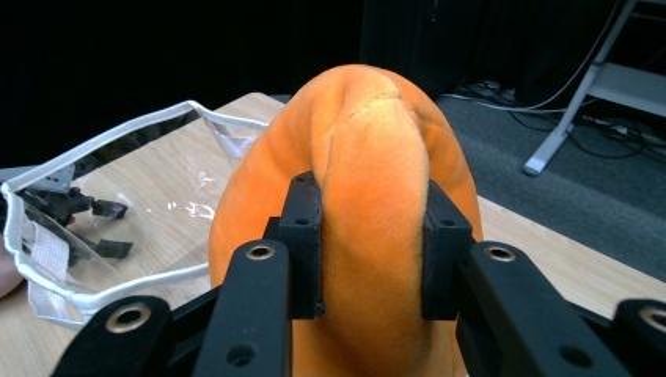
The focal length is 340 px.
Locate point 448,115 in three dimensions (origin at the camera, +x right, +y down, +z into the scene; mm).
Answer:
(611, -382, 1794)

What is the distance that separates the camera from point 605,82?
1430 millimetres

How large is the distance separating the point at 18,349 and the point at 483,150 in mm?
1638

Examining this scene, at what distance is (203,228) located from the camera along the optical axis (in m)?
0.49

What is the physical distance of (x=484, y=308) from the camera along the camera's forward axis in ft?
0.20

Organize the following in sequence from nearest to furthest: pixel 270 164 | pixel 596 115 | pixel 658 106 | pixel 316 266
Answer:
pixel 316 266 < pixel 270 164 < pixel 658 106 < pixel 596 115

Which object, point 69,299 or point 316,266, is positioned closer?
point 316,266

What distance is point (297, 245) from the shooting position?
0.08m

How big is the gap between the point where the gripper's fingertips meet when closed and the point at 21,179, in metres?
0.33

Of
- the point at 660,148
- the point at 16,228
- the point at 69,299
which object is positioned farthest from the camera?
the point at 660,148

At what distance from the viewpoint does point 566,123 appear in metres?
1.55

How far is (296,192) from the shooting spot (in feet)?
0.30

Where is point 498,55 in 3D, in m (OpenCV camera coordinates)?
(0.918, -0.731, 1.872)

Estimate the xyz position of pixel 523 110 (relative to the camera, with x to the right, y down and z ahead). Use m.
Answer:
(1.000, -0.404, 1.773)

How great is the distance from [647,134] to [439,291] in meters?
2.17

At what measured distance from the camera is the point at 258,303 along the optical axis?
5.7 cm

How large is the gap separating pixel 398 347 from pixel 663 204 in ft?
5.86

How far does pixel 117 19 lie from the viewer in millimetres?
1081

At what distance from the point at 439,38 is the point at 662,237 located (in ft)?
3.78

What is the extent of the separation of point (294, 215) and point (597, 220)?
5.146 ft

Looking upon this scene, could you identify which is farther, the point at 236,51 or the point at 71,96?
the point at 236,51

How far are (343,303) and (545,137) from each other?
189.1 centimetres

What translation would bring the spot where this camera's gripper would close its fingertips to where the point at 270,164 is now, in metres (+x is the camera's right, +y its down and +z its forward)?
(-0.032, -0.016, 0.018)

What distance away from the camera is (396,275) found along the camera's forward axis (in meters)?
0.08

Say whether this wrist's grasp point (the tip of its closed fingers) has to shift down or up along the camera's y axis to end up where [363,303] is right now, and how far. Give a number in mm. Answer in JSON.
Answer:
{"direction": "down", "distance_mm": 21}

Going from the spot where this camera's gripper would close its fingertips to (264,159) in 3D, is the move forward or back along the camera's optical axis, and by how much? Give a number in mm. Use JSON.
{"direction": "forward", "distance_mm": 20}
